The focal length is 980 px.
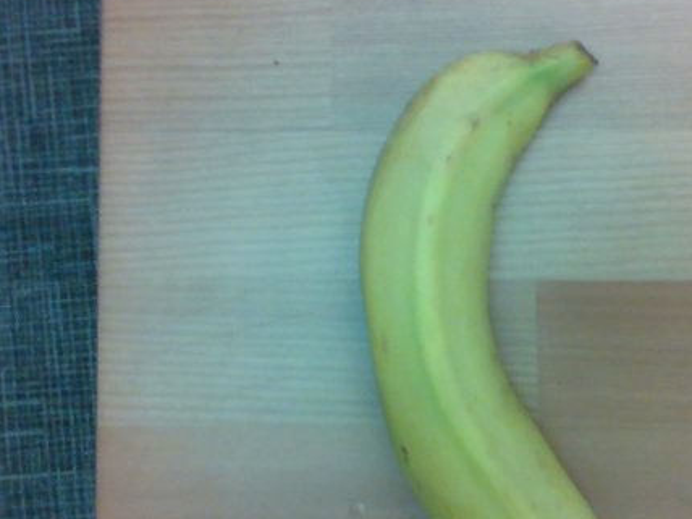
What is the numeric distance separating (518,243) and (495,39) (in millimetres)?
62

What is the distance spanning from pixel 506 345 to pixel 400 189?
0.057 metres

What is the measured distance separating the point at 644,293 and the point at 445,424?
73mm

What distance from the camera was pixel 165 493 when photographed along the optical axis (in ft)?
0.977

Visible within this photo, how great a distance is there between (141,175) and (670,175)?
159 millimetres

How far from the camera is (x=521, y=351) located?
0.288 m

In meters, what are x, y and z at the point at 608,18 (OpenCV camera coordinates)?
(0.079, -0.073, 0.295)

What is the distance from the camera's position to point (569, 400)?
285 millimetres

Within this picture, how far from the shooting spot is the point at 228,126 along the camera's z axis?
0.992 ft

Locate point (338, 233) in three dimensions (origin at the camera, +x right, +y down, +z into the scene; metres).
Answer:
(-0.002, -0.008, 0.297)

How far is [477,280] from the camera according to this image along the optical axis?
10.93 inches

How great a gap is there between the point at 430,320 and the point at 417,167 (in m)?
0.044

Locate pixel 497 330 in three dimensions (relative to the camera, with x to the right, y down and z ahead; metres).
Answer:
(0.045, 0.021, 0.290)

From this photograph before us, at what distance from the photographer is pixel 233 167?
0.301m

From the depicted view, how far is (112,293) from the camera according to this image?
0.305 metres

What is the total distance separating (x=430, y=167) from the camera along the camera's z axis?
0.902ft

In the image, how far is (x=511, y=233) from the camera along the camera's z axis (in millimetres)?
292

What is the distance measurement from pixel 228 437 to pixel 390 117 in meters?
0.108
